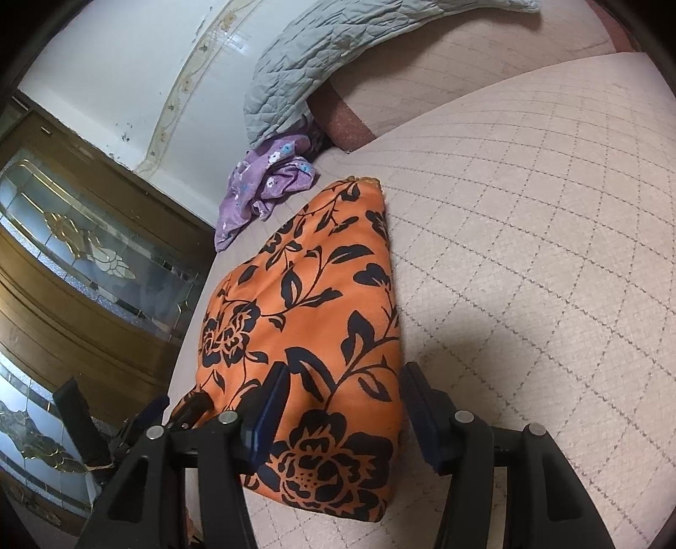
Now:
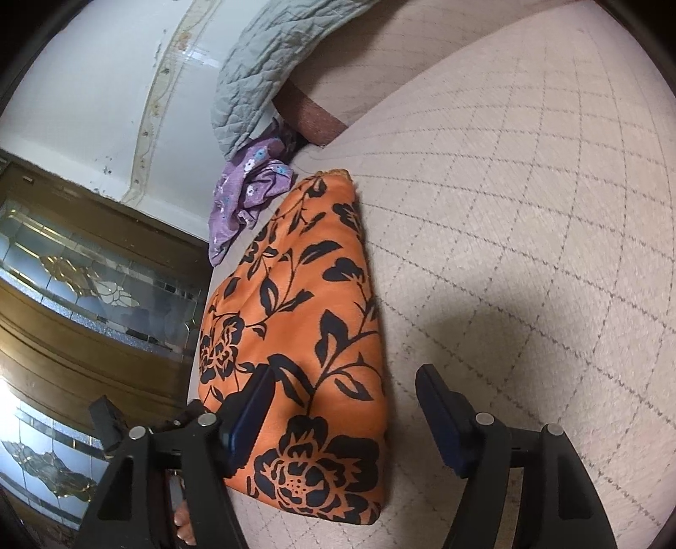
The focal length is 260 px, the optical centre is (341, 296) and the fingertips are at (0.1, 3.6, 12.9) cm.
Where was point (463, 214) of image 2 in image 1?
[489, 241]
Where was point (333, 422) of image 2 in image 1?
[352, 419]
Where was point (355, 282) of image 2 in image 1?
[383, 288]
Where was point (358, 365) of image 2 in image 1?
[381, 367]
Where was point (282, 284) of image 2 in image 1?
[307, 280]
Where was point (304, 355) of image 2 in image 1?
[328, 351]
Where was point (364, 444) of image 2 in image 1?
[380, 442]
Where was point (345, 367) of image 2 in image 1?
[369, 367]
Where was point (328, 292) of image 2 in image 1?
[358, 293]
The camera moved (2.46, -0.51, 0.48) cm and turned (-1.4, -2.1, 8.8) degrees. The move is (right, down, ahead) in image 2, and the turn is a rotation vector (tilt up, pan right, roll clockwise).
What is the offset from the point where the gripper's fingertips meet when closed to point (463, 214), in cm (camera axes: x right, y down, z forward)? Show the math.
Match in image 1: (489, 241)
Lens distortion: too large to triangulate
Estimated depth ≈ 15.6 cm
Right of the camera ≈ 8.2 cm
Down from the camera ≈ -5.6 cm
Offset = (right, down, depth) − fingertips = (8.2, -5.6, 15.6) − (0.1, 3.6, 12.9) = (8.1, -9.2, 2.7) cm
Would closing now pinch that exact spot? no
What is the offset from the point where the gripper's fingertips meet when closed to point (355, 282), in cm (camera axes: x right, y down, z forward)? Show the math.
Match in image 1: (383, 288)
Lens distortion: small
Corrected for the turn = (383, 288) rotated by (1.4, 2.1, -8.8) degrees = (391, 274)
Parallax in x = 391 − 355 = 36 px
Pixels from centre = 391 − 341 = 50 px
Depth = (focal length × move right − pixels from centre × move ahead) ÷ parallax = (260 × 2.46 − 50 × 0.48) ÷ 36 = (639.6 − 24) ÷ 36 = 615.6 ÷ 36 = 17.1 cm
Right of the camera = (x − centre x) × depth ÷ focal length = (355 − 341) × 17.1 ÷ 260 = 0.9 cm
Down from the camera = (y − centre y) × depth ÷ focal length = (282 − 296) × 17.1 ÷ 260 = -0.9 cm
Offset = (right, down, depth) − fingertips = (0.9, -0.9, 17.1) − (0.1, 3.6, 12.9) = (0.8, -4.5, 4.2) cm
Would closing now pinch that exact spot? no
